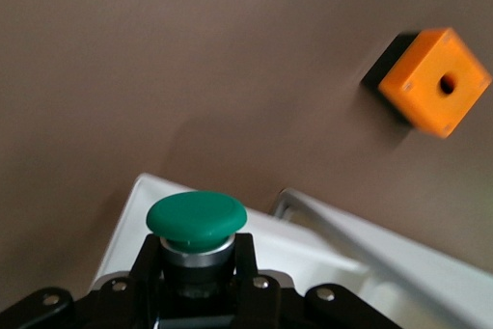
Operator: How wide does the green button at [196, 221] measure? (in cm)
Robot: 3.7 cm
